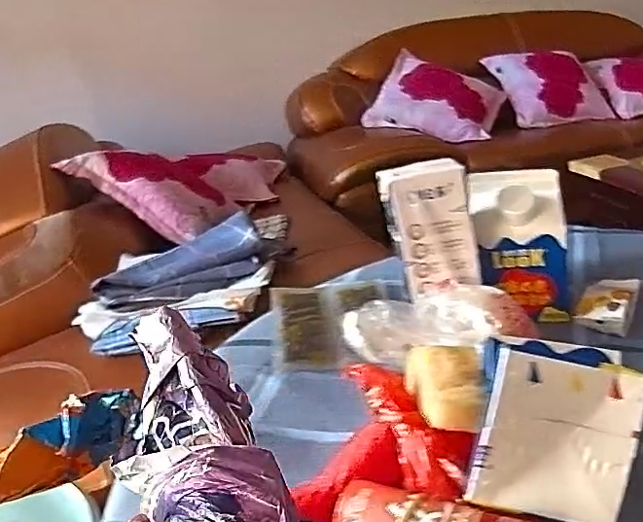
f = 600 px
- Tell me: the spot at column 199, row 89 or the spot at column 194, row 485, which is nearer the camera? Answer in a sentence.
- That's the spot at column 194, row 485.
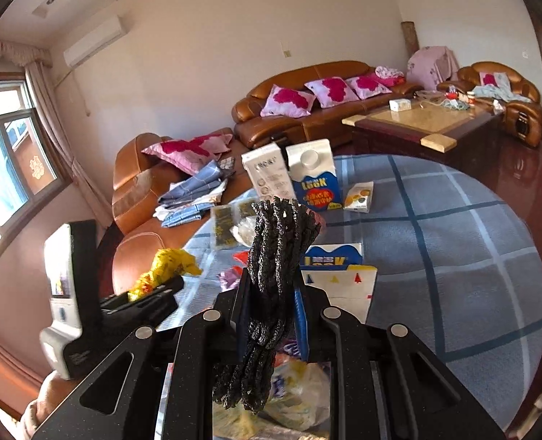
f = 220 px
- Tell me: the spot at column 180, row 85 or the spot at column 317, row 314, which is nearer the camera? Answer in a sentence.
- That's the spot at column 317, row 314.
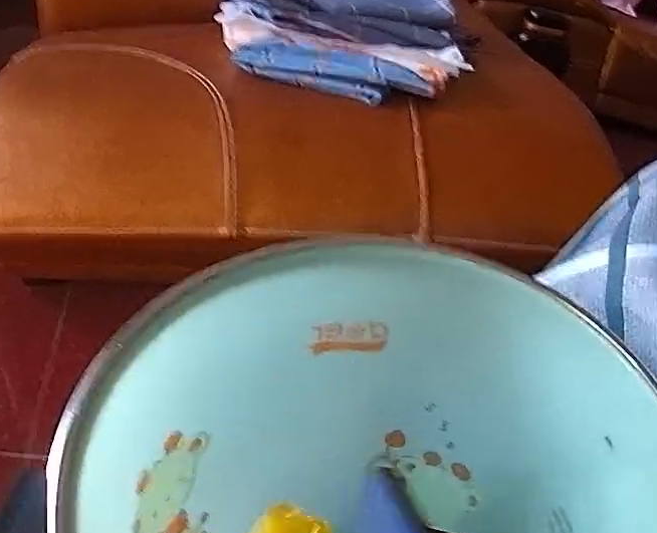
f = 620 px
- Tell me: the spot at column 450, row 490 or the spot at column 178, row 246, which is nearer the camera? Answer in a sentence.
- That's the spot at column 450, row 490.
